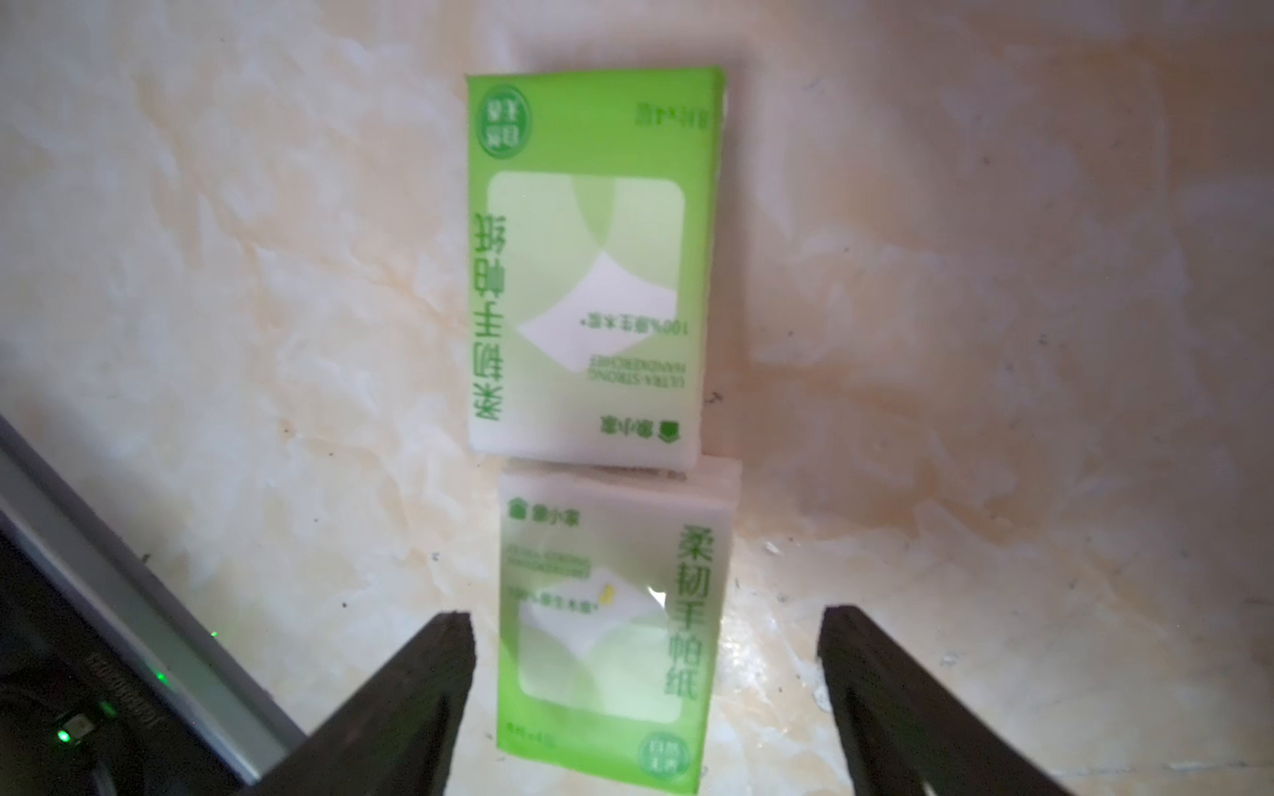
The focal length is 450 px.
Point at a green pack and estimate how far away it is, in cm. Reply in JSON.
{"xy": [594, 150], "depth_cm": 8.4}
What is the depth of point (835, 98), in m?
0.10
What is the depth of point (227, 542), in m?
0.15
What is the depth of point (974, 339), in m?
0.10
